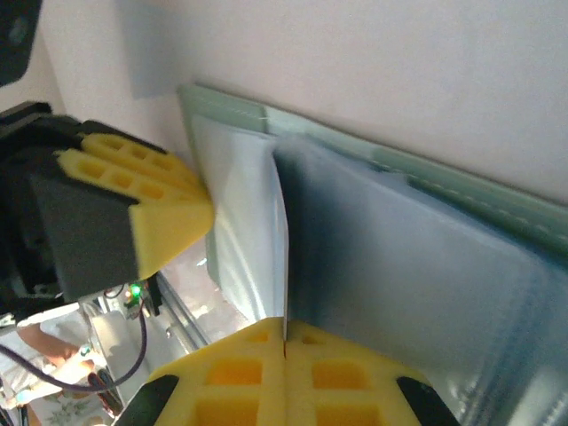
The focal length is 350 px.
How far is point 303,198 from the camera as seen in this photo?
0.346 feet

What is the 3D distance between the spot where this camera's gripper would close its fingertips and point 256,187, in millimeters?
54

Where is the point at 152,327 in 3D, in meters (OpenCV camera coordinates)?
(-0.183, 0.162, 0.489)

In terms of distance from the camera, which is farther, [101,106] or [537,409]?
[101,106]

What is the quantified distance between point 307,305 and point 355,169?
2.32 inches

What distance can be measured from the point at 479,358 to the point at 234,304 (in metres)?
0.122

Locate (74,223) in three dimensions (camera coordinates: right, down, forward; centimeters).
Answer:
(-7.6, 0.4, 12.6)

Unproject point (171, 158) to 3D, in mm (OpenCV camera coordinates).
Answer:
(-55, -27, 172)

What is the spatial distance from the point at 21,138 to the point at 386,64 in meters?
0.144

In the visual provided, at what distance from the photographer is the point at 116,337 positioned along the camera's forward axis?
0.723 m

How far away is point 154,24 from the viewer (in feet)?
0.523

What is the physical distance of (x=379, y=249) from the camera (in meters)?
0.087

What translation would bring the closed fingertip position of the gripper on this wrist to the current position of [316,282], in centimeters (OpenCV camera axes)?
(1.0, -1.1, 2.0)

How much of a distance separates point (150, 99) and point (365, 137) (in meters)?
0.158

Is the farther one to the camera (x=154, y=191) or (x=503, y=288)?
(x=154, y=191)

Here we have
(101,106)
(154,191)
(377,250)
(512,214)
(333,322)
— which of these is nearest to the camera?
(512,214)

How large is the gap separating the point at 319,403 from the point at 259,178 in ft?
0.260

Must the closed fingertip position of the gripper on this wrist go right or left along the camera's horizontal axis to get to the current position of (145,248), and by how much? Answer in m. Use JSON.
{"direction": "left", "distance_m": 0.055}

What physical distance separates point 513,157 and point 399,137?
0.022 m

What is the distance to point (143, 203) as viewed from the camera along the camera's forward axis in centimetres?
13.0

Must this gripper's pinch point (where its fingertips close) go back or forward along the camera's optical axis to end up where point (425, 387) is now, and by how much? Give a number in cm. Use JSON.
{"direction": "back", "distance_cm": 3.4}

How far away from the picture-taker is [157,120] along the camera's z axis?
19.9 centimetres

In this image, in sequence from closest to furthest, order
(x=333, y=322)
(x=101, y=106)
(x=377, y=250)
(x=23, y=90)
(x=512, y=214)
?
1. (x=512, y=214)
2. (x=377, y=250)
3. (x=333, y=322)
4. (x=101, y=106)
5. (x=23, y=90)

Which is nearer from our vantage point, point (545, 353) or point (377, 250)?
point (545, 353)

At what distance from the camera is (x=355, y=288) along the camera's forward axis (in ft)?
0.325

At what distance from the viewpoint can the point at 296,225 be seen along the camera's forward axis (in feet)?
0.372

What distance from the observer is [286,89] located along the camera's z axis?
98mm
